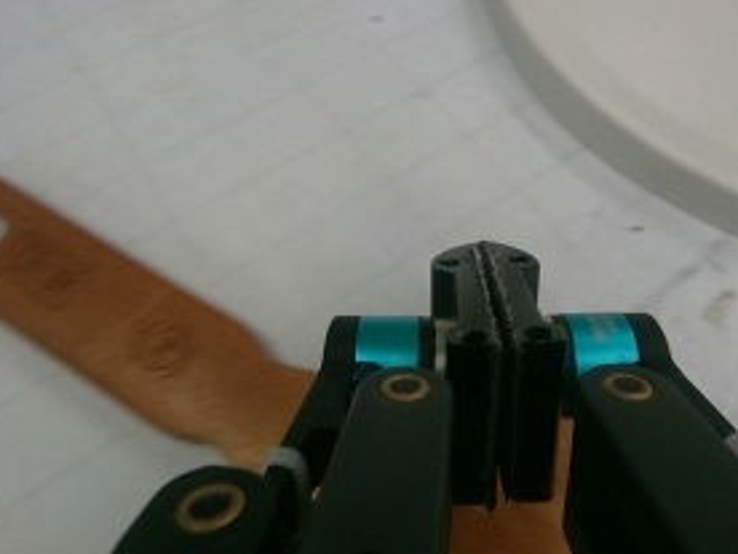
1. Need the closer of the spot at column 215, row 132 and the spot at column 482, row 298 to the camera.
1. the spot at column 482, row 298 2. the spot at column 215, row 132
1
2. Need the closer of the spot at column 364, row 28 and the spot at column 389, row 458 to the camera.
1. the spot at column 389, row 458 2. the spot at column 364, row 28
1
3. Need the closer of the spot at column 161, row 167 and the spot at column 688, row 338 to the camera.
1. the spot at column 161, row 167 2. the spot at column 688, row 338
2
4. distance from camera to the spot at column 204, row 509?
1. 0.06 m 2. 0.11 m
1
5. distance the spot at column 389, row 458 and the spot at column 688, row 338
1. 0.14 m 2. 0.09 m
2
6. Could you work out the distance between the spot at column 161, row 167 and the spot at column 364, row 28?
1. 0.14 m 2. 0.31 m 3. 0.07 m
3
